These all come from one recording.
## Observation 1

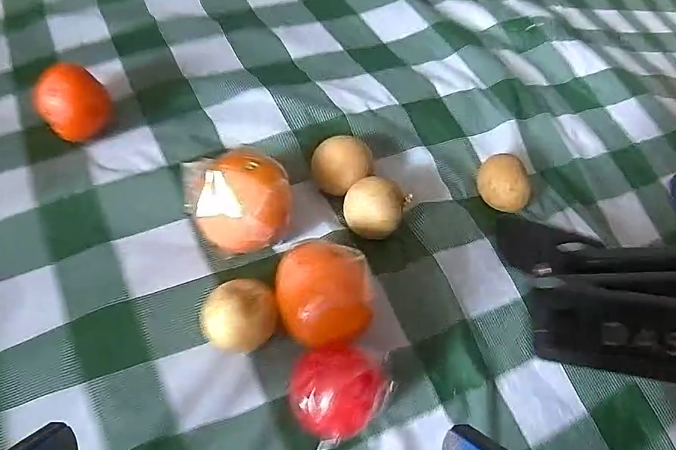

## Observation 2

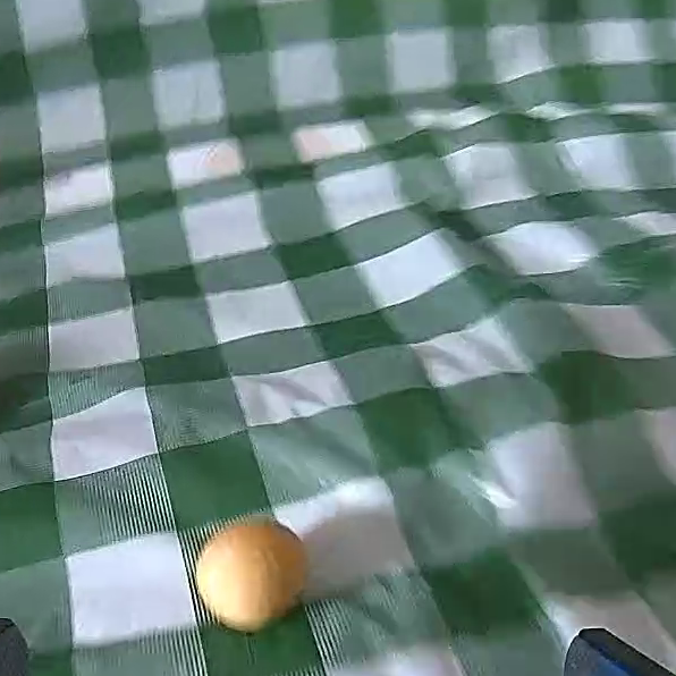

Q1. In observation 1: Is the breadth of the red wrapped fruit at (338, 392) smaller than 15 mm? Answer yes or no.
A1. No

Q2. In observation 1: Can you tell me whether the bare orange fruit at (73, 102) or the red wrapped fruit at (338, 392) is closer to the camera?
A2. The red wrapped fruit

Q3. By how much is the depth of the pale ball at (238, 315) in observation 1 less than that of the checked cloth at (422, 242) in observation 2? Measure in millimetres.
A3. 131 mm

